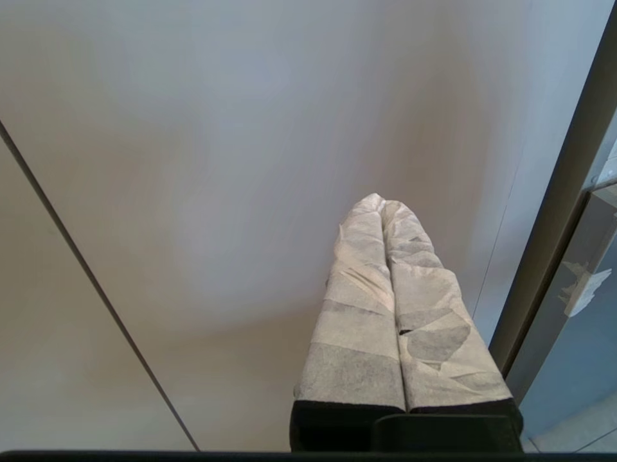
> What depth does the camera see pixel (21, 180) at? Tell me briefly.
Pixel (21, 180) sits about 12 in away.
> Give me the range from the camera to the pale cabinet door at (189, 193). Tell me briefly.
Approximately 14 in.
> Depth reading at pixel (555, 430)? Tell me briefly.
The depth is 40 in.
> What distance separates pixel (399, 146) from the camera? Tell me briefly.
That's 16 in.
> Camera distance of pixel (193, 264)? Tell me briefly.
Its depth is about 16 in.
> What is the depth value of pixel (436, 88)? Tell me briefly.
I'd say 15 in.
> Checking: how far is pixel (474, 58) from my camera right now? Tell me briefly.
Approximately 15 in.
